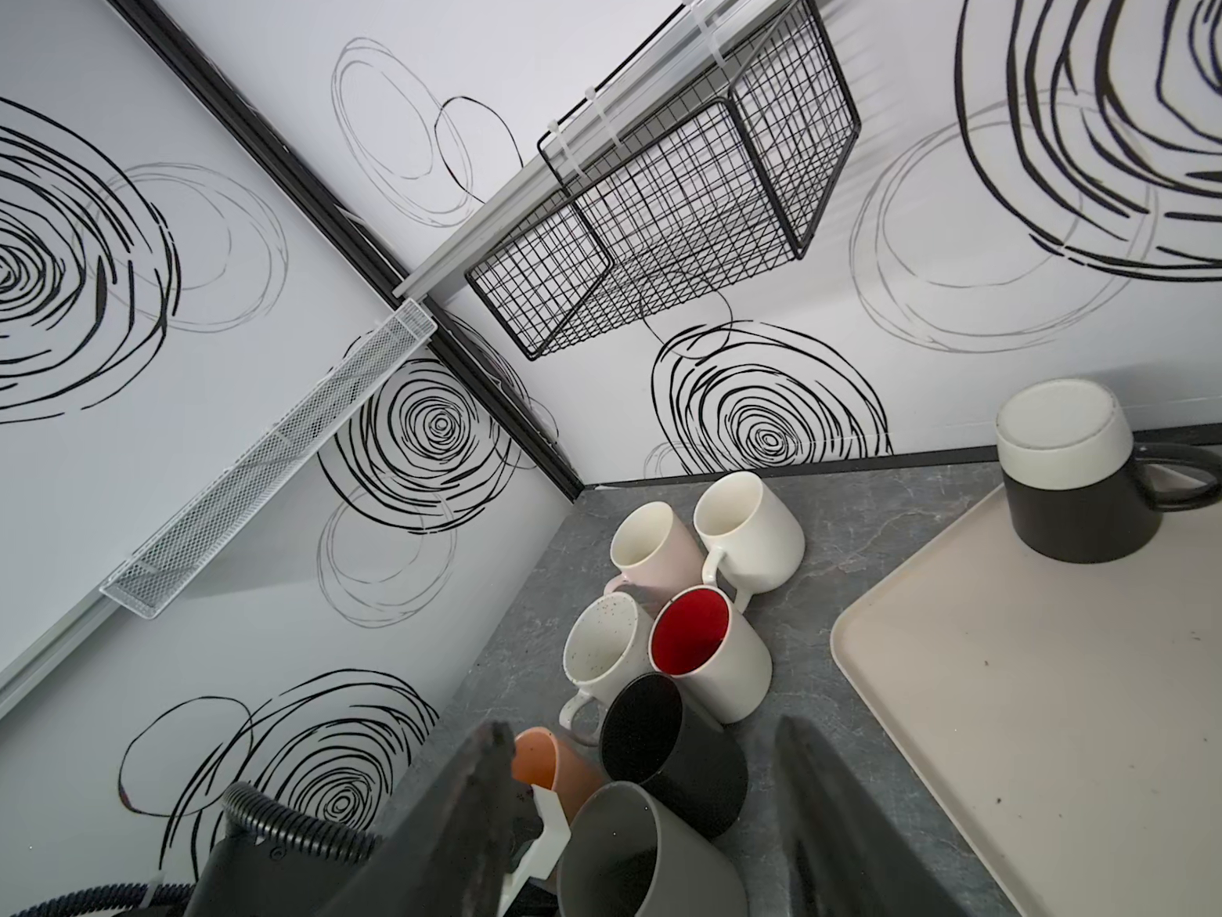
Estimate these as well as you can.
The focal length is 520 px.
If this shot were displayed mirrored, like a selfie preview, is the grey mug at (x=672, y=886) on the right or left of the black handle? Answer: right
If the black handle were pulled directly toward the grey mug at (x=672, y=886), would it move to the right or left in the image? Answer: left
